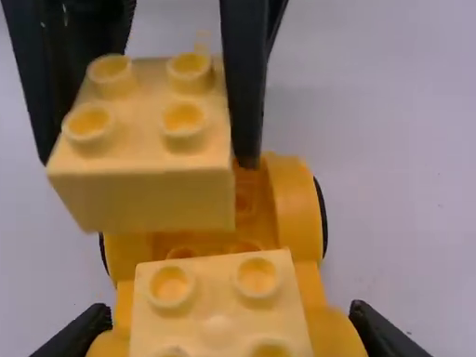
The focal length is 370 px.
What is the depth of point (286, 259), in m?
0.07
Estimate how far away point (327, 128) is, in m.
0.16
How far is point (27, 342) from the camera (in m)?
0.10
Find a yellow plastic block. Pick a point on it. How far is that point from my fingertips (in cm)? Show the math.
Where the fingertips would meet: at (227, 323), depth ≈ 9.5 cm
Yellow plastic block: at (220, 335), depth ≈ 6.5 cm
Ahead = object depth - fingertip depth = 6.5 - 9.5 = -3.0 cm
Right of the fingertips ≈ -0.1 cm
Down from the fingertips ≈ -0.9 cm
Straight-line distance = √(ahead² + right² + down²) = √((-3.0)² + (-0.1)² + (-0.9)²) = 3.1 cm
